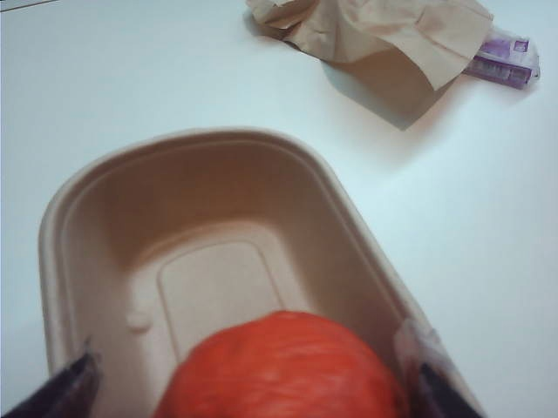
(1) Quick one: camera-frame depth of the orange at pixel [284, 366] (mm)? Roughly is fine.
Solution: 92 mm
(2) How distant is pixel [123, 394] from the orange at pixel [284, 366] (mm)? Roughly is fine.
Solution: 75 mm
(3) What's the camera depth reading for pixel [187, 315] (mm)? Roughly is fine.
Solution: 173 mm
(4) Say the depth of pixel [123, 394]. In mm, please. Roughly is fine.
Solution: 135 mm
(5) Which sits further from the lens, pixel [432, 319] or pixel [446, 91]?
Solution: Pixel [446, 91]
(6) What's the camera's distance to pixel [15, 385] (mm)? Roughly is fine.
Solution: 152 mm
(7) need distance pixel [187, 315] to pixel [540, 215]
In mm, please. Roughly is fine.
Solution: 203 mm
